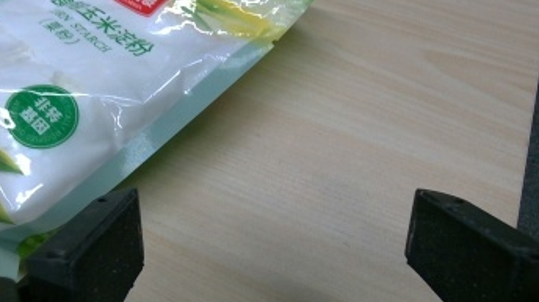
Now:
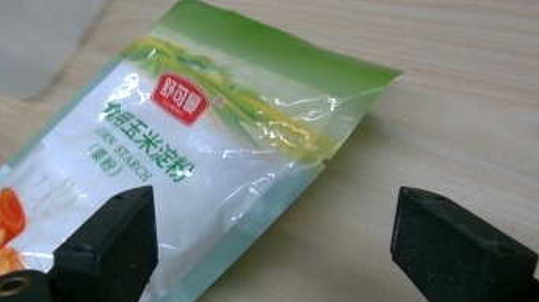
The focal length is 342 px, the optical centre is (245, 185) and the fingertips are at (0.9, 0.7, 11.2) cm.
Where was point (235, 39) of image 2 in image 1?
out of view
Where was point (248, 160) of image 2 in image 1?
[205, 41]
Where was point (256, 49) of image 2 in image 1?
out of view
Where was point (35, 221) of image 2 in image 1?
out of view
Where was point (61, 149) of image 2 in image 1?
[9, 20]
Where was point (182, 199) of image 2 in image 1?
[143, 68]
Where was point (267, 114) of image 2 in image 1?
[223, 7]
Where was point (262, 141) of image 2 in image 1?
[218, 28]
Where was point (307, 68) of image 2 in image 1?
out of view
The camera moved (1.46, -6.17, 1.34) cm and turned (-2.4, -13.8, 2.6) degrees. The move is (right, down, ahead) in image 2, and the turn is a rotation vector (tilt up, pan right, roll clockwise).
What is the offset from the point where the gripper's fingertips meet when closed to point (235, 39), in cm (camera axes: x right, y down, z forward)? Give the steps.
In image 1: out of view, so can't triangulate
Depth by eye ≈ 16.4 cm
Right of the camera = (x - centre x) * depth / focal length = (235 - 245) * 16.4 / 342 = -0.5 cm
Down from the camera = (y - centre y) * depth / focal length = (39 - 185) * 16.4 / 342 = -7.0 cm
From the fingertips = (right, down, depth) - fingertips = (-0.5, -7.0, 16.4) - (0.9, 0.7, 11.2) = (-1.4, -7.7, 5.2) cm
Between the fingers? no
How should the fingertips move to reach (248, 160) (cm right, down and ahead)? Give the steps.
In image 1: (205, 41)
Lens distortion: small
Without the rotation = (205, 41) rotated by (2.4, 13.8, -2.6) degrees = (281, 24)
Shift in y = 24 - 160 = -136 px
Pixels from centre = 24 - 185 = -161 px
Depth = (focal length * move down - pixels from centre * move ahead) / shift = (342 * (-6.17) - (-161) * 1.34) / (-136) = (-2110.14 - (-215.74)) / (-136) = -1894.4 / (-136) = 13.9 cm
Right of the camera = (x - centre x) * depth / focal length = (248 - 245) * 13.9 / 342 = 0.1 cm
Down from the camera = (y - centre y) * depth / focal length = (160 - 185) * 13.9 / 342 = -1.0 cm
From the fingertips = (right, down, depth) - fingertips = (0.1, -1.0, 13.9) - (0.9, 0.7, 11.2) = (-0.8, -1.7, 2.7) cm
Between the fingers? no
